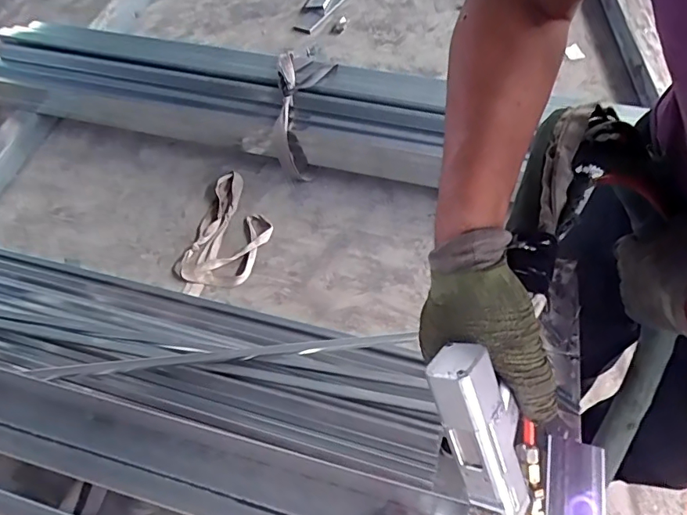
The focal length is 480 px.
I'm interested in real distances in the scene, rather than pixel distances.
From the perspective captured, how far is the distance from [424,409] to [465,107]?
2.846 ft

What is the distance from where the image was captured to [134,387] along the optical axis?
3.790 feet

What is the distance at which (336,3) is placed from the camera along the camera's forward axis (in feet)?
7.421

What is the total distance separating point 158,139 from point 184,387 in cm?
108.3

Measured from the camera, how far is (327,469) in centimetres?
47.3

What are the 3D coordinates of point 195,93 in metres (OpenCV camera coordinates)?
(-0.507, -0.561, 1.632)

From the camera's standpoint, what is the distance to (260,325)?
134.6cm

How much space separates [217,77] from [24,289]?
2.967ft

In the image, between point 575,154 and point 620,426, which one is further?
point 620,426

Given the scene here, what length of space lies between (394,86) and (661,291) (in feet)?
3.932

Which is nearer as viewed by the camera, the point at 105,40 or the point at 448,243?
the point at 448,243

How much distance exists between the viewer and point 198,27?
231.4cm

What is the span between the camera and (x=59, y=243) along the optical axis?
5.457 feet

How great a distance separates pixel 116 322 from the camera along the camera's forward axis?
1.308 m

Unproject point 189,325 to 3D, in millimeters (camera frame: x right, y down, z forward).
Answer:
(-420, 187, 1302)

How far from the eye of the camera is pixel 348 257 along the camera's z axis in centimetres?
156.3

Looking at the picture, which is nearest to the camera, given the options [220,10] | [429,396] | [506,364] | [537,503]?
[506,364]

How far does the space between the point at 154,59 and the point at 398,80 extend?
84.1 cm

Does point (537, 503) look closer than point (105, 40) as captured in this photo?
Yes

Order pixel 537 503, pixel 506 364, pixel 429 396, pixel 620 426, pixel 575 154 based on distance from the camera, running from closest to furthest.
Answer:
pixel 506 364, pixel 537 503, pixel 575 154, pixel 620 426, pixel 429 396

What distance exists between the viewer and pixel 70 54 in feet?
5.070

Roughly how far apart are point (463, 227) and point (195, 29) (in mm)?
2407

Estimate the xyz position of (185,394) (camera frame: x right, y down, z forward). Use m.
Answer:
(-0.384, 0.331, 1.156)
